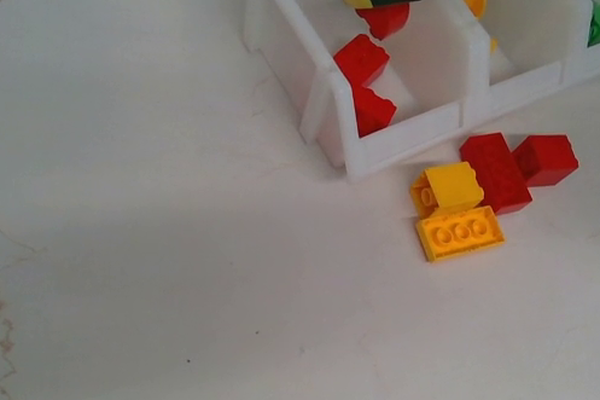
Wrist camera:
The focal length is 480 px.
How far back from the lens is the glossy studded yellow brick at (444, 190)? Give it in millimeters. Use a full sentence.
The depth of the glossy studded yellow brick at (444, 190) is 339 millimeters.

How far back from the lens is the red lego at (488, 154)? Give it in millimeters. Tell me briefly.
The depth of the red lego at (488, 154) is 374 millimeters.

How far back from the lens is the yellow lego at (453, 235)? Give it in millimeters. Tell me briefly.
The depth of the yellow lego at (453, 235) is 352 millimeters.

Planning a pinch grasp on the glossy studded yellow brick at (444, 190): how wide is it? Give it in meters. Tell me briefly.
The glossy studded yellow brick at (444, 190) measures 0.048 meters across.

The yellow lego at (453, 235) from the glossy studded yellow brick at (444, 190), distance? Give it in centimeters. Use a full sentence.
The distance of the yellow lego at (453, 235) from the glossy studded yellow brick at (444, 190) is about 3.5 centimeters.

